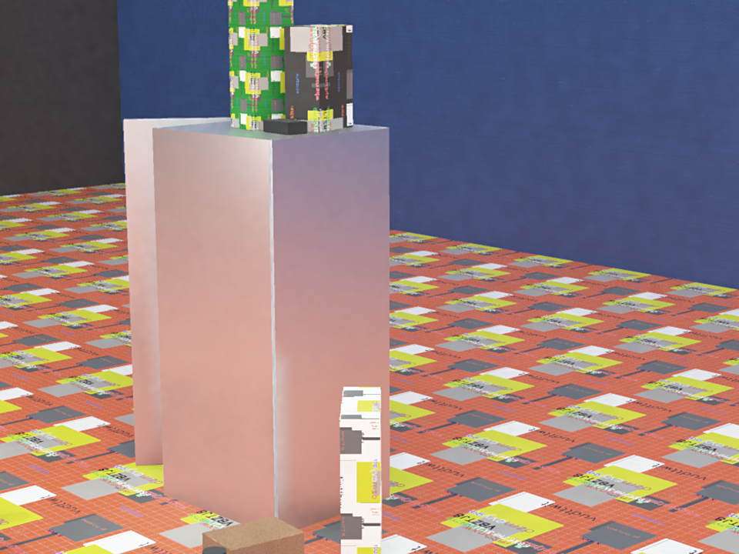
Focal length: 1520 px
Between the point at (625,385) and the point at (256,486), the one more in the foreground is the point at (256,486).
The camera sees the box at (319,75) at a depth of 2.23 meters.
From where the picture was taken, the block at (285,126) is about 2.22 meters away.
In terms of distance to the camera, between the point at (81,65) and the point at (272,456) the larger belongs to the point at (81,65).
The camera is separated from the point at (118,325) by 3.63 meters.
